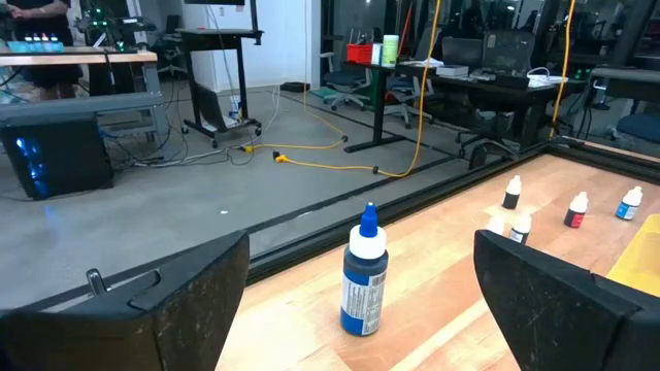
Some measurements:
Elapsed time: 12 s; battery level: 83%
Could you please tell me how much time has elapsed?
The elapsed time is 12 seconds.

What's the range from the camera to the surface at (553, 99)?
1.96 meters from the camera.

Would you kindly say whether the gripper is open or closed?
Open

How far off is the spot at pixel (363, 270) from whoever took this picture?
That's 0.25 meters.

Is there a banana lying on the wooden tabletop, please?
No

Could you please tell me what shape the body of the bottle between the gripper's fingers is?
Cylindrical

